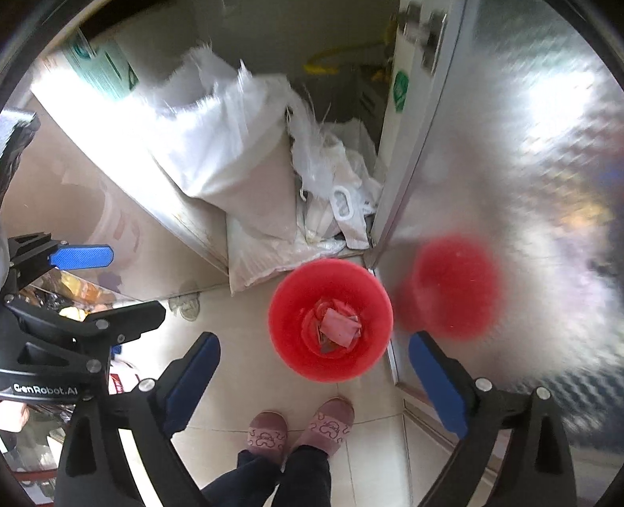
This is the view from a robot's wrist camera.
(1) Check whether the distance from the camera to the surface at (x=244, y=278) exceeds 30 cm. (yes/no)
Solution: Yes
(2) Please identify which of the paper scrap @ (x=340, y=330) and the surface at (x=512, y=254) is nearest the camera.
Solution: The surface at (x=512, y=254)
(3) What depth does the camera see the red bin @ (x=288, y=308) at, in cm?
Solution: 46.4 cm
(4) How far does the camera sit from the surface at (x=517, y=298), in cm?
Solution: 11.6 cm
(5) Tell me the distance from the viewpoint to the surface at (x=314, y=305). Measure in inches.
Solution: 22.2 in
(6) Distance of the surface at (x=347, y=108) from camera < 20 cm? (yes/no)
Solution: No
